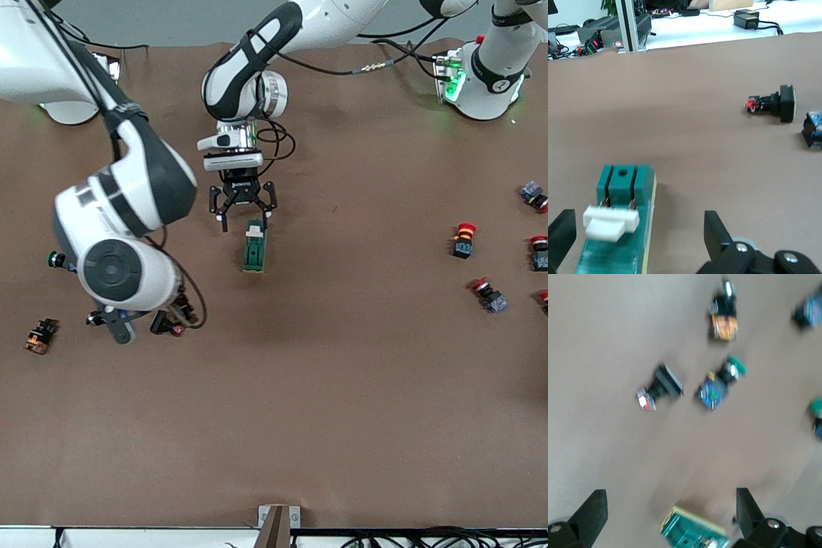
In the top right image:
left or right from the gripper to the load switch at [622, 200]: left
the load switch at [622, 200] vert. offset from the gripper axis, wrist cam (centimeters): up: 1.0
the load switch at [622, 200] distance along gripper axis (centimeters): 1.9
